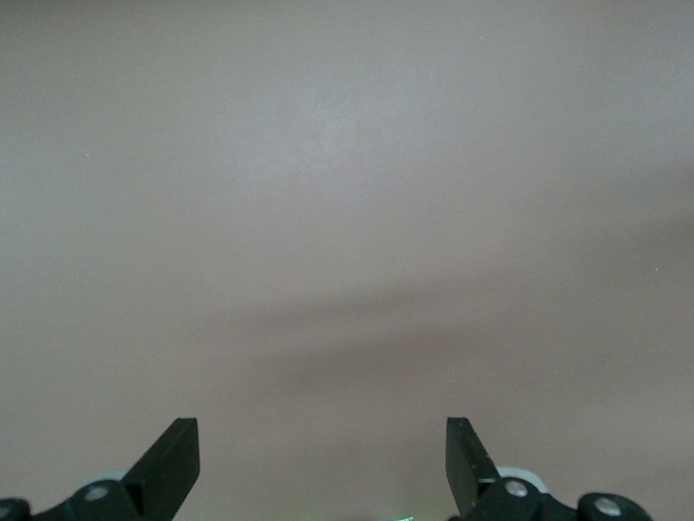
Prompt: What's the straight distance from the surface at column 519, row 271 over to the surface at column 651, row 93?
Response: About 30.2 centimeters

Prompt: Work out how far the surface at column 226, row 131 is from the camera's viewpoint.
Response: About 58.2 centimeters

Prompt: From this vantage point, how far off is the surface at column 531, row 409?
Response: About 65.5 centimeters

Prompt: Please report the distance between the lens and the surface at column 664, row 367.
Response: About 64.5 centimeters

Prompt: How far off is the surface at column 226, row 131 from the surface at column 113, row 345?
Response: About 36.2 centimeters

Prompt: At what distance from the camera does the surface at column 113, row 345 appear?
Response: About 63.1 centimeters

Prompt: Work out how far the surface at column 651, row 93 is from the camera's viewpoint.
Response: About 57.9 centimeters

